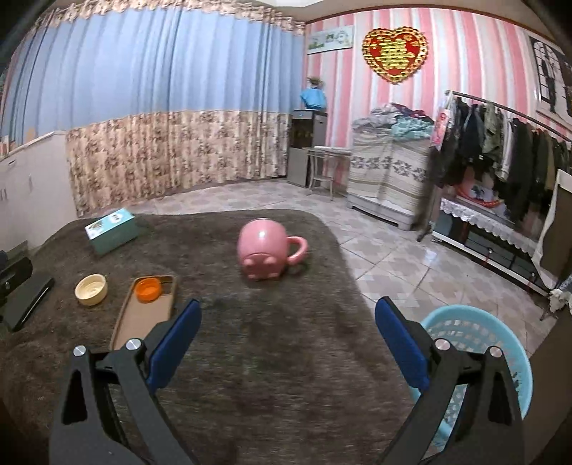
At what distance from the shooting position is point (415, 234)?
1751 mm

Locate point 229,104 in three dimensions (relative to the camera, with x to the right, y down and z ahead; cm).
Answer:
(-67.9, -154.0, 221.3)

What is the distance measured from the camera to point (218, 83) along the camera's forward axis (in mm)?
2007

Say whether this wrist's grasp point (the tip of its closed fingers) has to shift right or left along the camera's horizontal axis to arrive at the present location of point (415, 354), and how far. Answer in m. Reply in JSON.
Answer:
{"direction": "right", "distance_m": 0.046}

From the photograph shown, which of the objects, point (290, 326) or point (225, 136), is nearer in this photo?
point (290, 326)

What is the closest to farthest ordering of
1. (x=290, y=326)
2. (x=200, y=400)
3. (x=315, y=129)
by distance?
1. (x=200, y=400)
2. (x=290, y=326)
3. (x=315, y=129)

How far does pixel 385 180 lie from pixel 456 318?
1.761 m

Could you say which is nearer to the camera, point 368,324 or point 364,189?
point 368,324

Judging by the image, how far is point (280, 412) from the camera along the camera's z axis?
0.149 m

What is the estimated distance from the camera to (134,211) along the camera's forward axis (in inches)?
71.03

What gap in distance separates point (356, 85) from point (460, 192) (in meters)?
1.699

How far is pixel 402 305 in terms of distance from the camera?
0.965 m

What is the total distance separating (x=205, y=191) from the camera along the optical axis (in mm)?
2411

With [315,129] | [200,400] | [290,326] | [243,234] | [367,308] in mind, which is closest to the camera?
[200,400]

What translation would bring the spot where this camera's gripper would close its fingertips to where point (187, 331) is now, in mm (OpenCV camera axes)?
(-47, 8, -42)

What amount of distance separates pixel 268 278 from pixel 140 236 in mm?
296

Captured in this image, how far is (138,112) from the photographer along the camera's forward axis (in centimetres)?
159.0

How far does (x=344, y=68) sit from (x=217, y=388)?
3.090m

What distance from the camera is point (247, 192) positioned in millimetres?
2434

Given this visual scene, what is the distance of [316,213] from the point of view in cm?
199.0

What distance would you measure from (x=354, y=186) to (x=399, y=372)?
2066 millimetres

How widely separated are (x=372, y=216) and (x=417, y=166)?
2.247 ft

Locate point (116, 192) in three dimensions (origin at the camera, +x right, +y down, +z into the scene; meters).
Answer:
(-1.798, -0.446, 1.788)

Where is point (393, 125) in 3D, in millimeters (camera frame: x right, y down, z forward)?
(936, -964, 1601)

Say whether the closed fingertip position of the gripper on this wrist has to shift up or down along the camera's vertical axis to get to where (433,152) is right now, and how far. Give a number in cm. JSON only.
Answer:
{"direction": "up", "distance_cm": 71.3}

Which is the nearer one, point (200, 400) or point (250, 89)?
point (200, 400)

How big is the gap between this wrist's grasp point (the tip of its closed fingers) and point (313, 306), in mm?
159
